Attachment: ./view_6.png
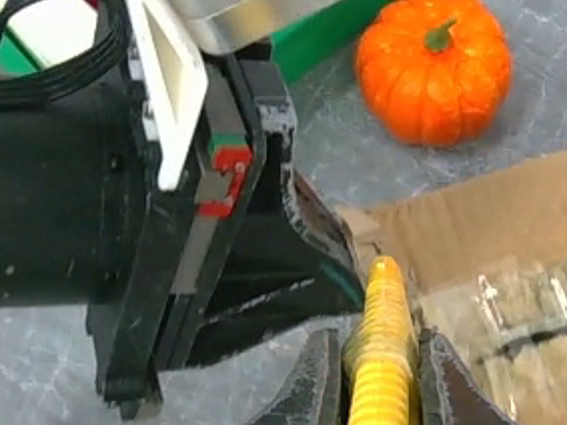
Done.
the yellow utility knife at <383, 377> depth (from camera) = 11.6 centimetres
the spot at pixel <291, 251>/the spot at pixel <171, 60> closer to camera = the spot at pixel <171, 60>
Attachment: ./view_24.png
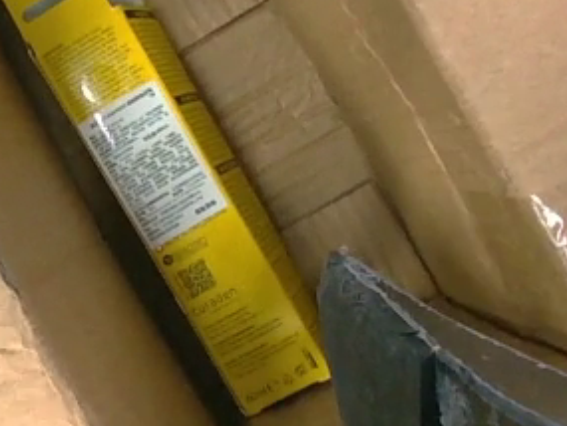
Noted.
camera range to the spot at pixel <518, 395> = 8.8 centimetres
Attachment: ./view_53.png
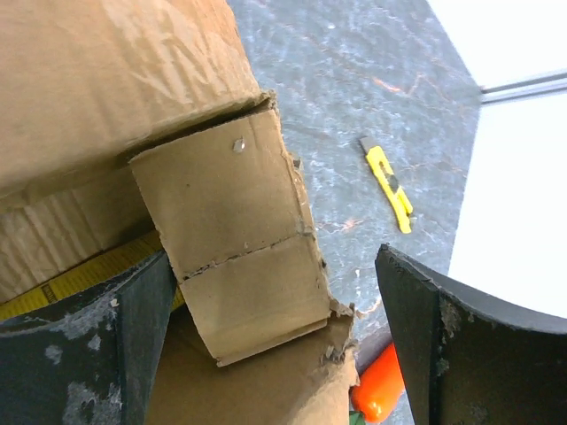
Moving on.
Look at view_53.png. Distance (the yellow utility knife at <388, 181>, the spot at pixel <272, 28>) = 20.8 centimetres
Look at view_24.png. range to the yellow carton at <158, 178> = 28.2 centimetres
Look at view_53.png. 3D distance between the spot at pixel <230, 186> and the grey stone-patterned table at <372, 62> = 33.2 centimetres
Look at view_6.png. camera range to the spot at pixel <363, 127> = 42.7 centimetres
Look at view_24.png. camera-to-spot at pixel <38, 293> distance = 20.1 centimetres
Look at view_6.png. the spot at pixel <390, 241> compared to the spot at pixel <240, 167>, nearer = the spot at pixel <240, 167>
